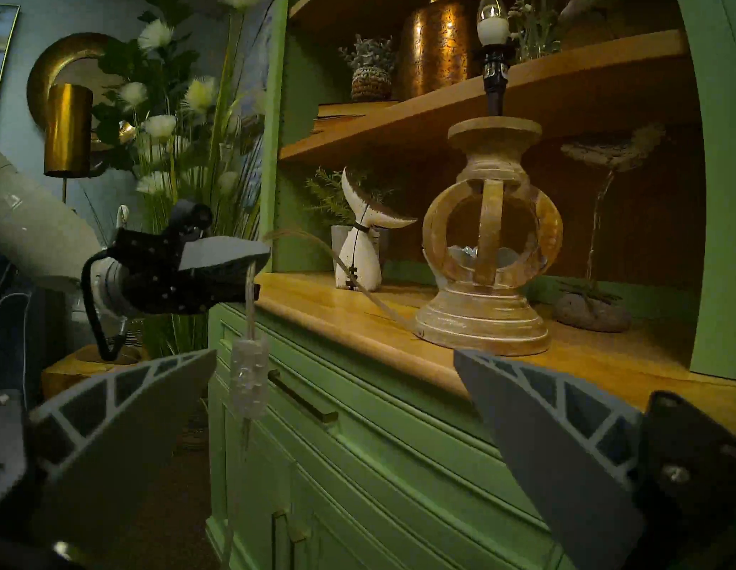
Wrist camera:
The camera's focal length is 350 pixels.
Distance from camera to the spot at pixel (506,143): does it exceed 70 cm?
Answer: No.
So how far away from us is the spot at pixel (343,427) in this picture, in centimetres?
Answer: 42.6 cm.
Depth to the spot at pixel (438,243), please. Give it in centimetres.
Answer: 35.1 cm.
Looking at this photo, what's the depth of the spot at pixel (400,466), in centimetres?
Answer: 35.1 cm.
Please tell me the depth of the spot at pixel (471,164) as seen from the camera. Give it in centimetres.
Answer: 34.5 cm.
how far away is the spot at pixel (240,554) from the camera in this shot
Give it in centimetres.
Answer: 73.6 cm.
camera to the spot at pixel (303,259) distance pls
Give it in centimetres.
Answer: 92.6 cm.
